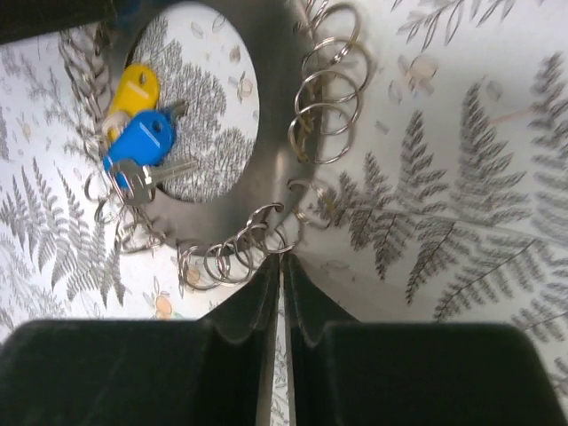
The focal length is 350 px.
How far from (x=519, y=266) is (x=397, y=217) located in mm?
41

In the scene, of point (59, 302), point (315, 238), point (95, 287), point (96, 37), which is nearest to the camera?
point (315, 238)

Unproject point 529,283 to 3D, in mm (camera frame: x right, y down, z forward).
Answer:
(78, 21, 110)

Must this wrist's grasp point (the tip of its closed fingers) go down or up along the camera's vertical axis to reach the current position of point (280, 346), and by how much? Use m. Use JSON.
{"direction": "down", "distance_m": 0.023}

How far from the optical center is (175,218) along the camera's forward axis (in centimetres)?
18.1

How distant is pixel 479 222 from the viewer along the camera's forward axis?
0.11 meters

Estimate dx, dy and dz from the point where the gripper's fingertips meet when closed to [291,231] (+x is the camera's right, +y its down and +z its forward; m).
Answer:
(0.004, -0.013, -0.001)

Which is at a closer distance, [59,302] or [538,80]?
[538,80]

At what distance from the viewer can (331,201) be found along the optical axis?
0.14 meters

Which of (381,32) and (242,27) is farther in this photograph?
(242,27)

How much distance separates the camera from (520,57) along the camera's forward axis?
9.8 cm

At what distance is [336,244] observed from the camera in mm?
140

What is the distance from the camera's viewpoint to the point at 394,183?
4.87 inches

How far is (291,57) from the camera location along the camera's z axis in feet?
0.43

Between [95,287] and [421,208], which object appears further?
[95,287]

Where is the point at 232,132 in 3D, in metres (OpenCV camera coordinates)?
(-0.023, -0.037, 0.153)

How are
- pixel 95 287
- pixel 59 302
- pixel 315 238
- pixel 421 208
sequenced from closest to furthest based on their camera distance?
pixel 421 208 < pixel 315 238 < pixel 95 287 < pixel 59 302

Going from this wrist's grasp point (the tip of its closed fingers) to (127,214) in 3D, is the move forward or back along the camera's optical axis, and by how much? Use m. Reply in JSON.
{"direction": "forward", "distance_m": 0.052}

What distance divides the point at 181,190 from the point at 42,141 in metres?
0.13

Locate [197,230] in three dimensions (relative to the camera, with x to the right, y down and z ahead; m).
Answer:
(-0.044, 0.007, 0.175)

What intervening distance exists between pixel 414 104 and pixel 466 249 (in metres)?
0.05

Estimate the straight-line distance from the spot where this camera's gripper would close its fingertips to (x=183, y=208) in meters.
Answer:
0.06

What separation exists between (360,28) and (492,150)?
59mm

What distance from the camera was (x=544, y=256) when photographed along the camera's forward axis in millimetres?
106

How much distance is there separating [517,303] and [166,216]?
159 mm

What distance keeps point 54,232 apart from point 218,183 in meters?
0.16

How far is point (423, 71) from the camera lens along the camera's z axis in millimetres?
111
